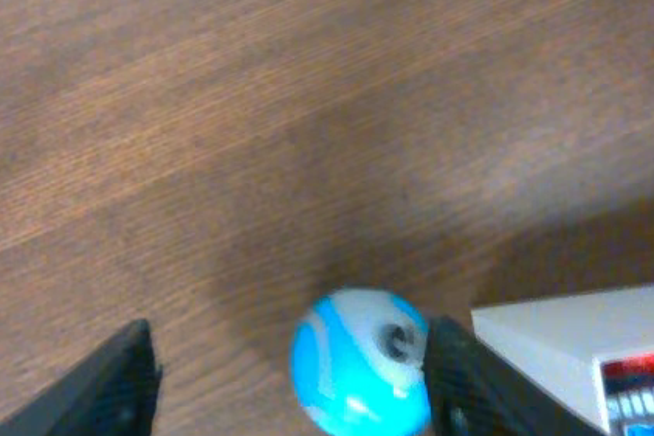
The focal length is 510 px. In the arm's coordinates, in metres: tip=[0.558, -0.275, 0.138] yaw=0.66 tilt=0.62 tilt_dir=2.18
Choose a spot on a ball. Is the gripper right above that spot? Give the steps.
Ball: pixel (358, 348)
Going straight down, the gripper lands at: (282, 287)
Gap right in the image ≈ 0.024 m
Gap up in the image ≈ -0.013 m
Image right, in the arm's axes = (cos(yaw), sin(yaw)) = (cos(0.66), sin(0.66)) = (0.790, 0.613)
Image up, in the arm's axes = (-sin(yaw), cos(yaw)) = (-0.613, 0.790)
Move = gap right · image right + gap up · image up = 0.024 · (0.790, 0.613) + (-0.013) · (-0.613, 0.790) = (0.027, 0.004) m
New position = tip + move = (0.558, -0.275) + (0.027, 0.004) = (0.585, -0.271) m
Length of the move = √(0.027² + 0.004²) = 0.027 m
Lined up (within 0.02 m)? 0.027 ≥ 0.02, so no
